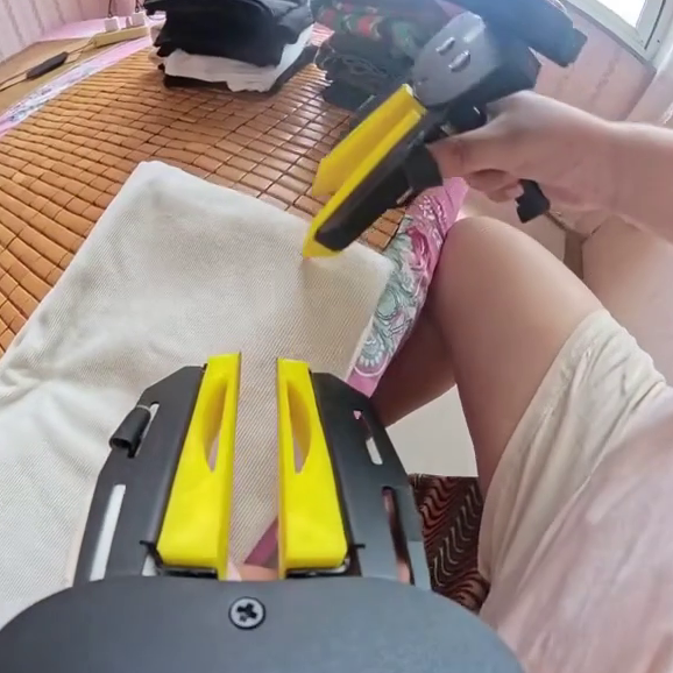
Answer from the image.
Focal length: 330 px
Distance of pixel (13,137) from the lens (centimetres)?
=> 44.9
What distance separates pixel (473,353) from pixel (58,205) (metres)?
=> 0.667
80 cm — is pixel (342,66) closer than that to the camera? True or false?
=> True
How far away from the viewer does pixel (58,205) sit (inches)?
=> 15.1
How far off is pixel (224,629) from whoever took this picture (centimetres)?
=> 3.7
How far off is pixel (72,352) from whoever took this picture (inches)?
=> 10.7
